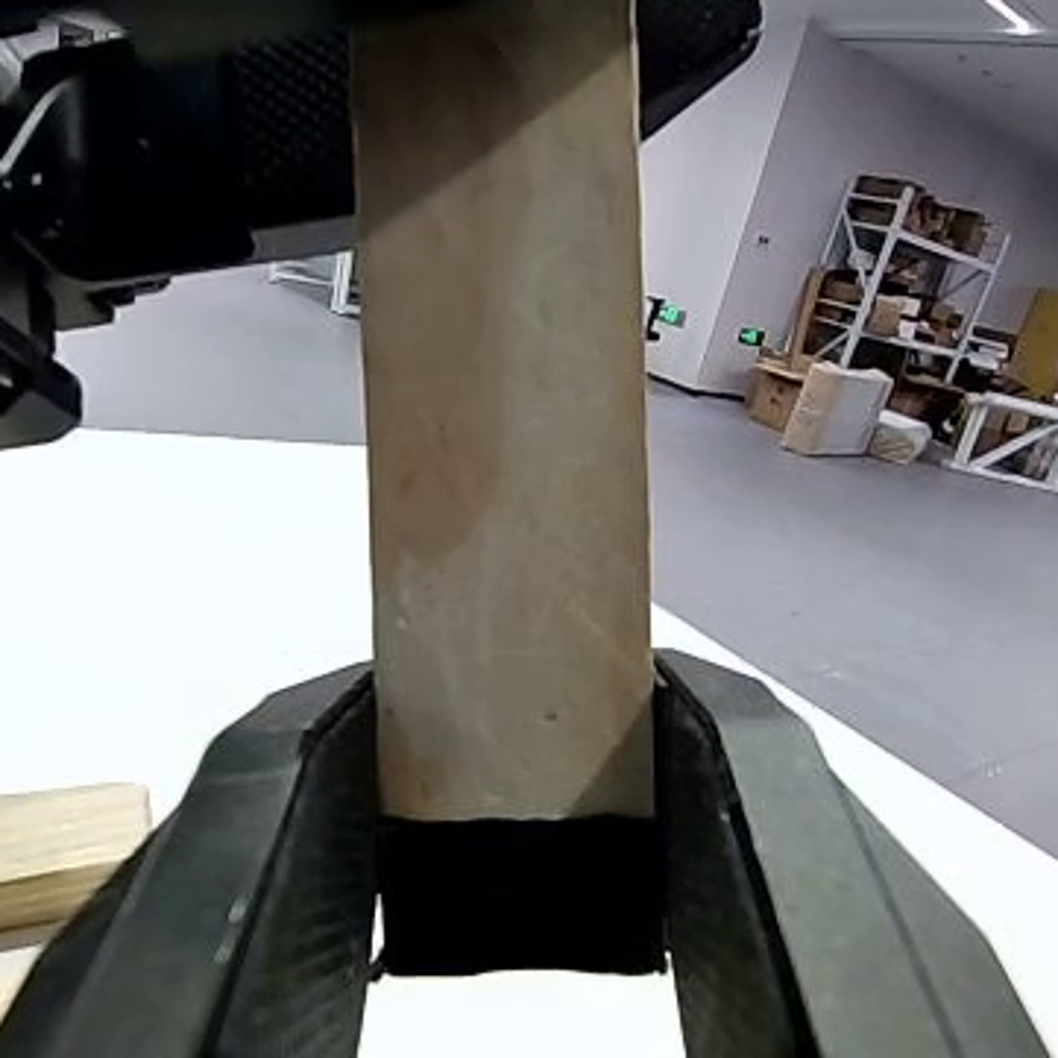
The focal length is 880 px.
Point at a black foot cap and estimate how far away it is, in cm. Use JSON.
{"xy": [526, 898], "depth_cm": 9.1}
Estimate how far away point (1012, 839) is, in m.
0.428
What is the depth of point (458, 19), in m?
0.090
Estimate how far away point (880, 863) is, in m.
0.063
